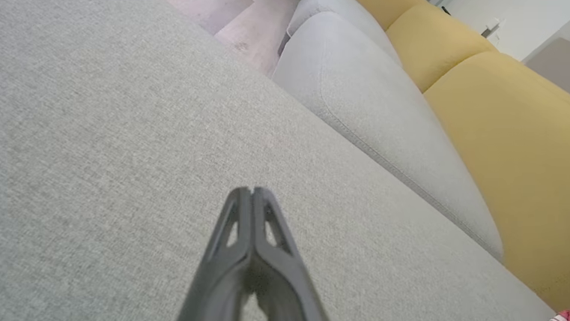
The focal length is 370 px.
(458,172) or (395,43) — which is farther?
(395,43)

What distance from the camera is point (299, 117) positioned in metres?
0.403

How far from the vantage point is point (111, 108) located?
21.2 centimetres

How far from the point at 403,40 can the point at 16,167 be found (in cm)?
237.6

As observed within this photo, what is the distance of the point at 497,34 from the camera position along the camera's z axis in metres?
2.109

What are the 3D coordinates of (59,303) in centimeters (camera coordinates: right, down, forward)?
(-8.7, 5.5, 13.1)

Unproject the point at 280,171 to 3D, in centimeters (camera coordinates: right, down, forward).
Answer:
(-0.4, 0.8, 28.7)

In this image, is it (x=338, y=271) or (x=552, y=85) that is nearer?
(x=338, y=271)

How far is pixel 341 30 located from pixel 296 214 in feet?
3.580

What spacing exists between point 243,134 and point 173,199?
0.340 ft

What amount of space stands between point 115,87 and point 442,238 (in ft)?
1.238

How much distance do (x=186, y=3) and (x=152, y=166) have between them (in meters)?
1.487

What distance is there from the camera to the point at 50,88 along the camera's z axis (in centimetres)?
19.2

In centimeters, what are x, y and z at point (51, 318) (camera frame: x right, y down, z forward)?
(-8.8, 5.9, 12.7)

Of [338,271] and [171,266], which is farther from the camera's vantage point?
[338,271]

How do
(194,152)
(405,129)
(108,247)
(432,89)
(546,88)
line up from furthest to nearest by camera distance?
(432,89), (546,88), (405,129), (194,152), (108,247)

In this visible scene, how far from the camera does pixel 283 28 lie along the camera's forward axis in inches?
88.73

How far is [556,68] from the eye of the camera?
5.241 feet

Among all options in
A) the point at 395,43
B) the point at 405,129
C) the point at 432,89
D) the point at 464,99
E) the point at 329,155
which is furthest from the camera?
the point at 395,43

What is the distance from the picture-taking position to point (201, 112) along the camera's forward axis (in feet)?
0.888

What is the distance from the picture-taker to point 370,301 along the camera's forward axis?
0.254 metres

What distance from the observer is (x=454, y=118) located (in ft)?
4.495

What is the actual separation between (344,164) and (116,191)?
0.830ft
